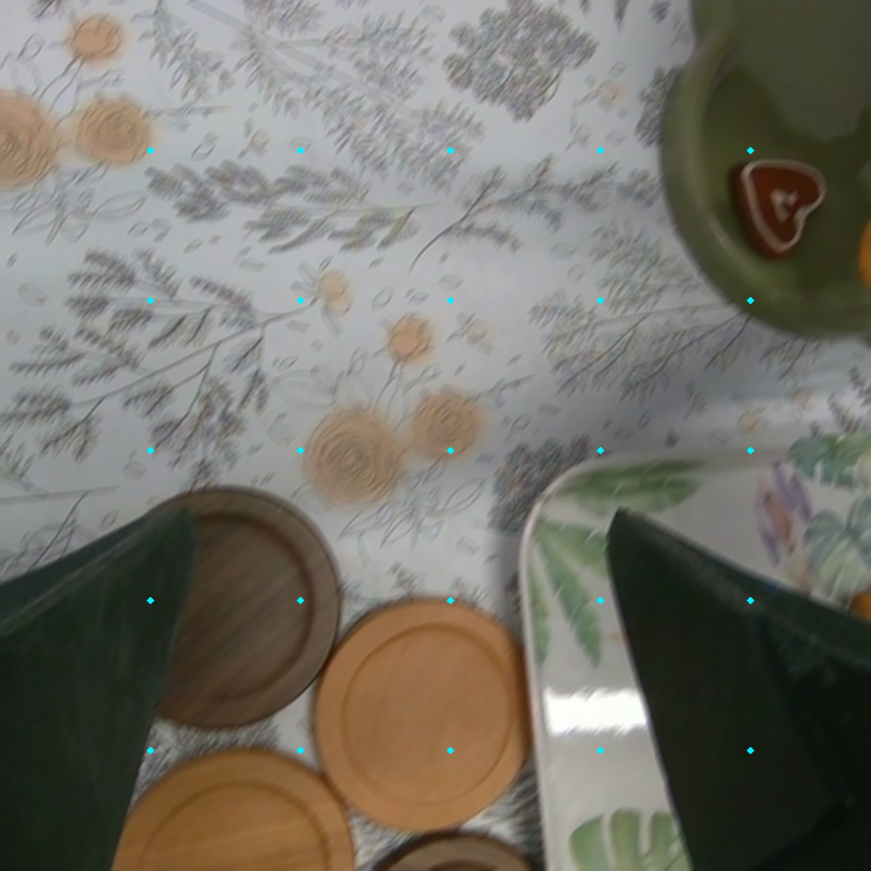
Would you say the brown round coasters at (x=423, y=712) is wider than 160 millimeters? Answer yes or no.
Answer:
No
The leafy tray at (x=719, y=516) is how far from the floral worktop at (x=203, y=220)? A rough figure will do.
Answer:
Estimated: 254 millimeters.
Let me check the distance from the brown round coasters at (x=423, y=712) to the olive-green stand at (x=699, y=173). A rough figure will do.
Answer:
About 263 millimeters apart.
